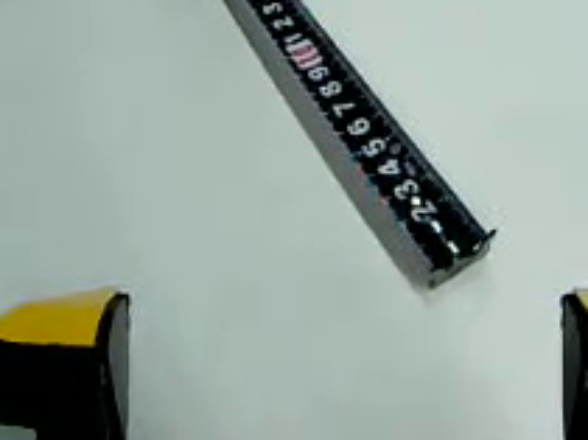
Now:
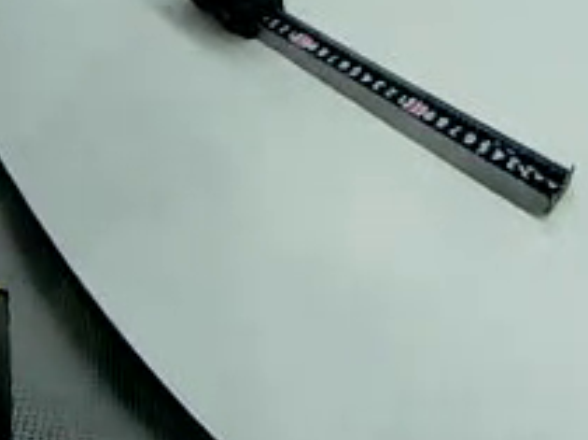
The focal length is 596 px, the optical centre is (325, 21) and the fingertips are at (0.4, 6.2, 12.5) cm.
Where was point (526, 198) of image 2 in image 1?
[409, 251]
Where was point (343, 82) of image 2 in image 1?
out of view
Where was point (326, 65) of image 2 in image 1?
out of view
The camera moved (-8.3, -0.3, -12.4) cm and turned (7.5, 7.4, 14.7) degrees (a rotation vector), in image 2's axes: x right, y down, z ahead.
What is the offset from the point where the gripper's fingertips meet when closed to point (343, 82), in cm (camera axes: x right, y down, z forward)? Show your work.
Same point in image 1: out of view, so can't triangulate
Estimated depth ≈ 38.0 cm
Right of the camera = (x − centre x) × depth / focal length = (343 − 325) × 38.0 / 596 = 1.1 cm
Down from the camera = (y − centre y) × depth / focal length = (82 − 21) × 38.0 / 596 = 3.9 cm
Offset = (right, down, depth) − fingertips = (1.1, 3.9, 38.0) − (0.4, 6.2, 12.5) = (0.7, -2.3, 25.5) cm
Between the fingers? no
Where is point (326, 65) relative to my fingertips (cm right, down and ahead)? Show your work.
Same point in image 1: out of view, so can't triangulate
Estimated depth ≈ 38.7 cm
Right of the camera = (x − centre x) × depth / focal length = (326 − 325) × 38.7 / 596 = 0.1 cm
Down from the camera = (y − centre y) × depth / focal length = (65 − 21) × 38.7 / 596 = 2.9 cm
Offset = (right, down, depth) − fingertips = (0.1, 2.9, 38.7) − (0.4, 6.2, 12.5) = (-0.3, -3.3, 26.2) cm
Between the fingers? no
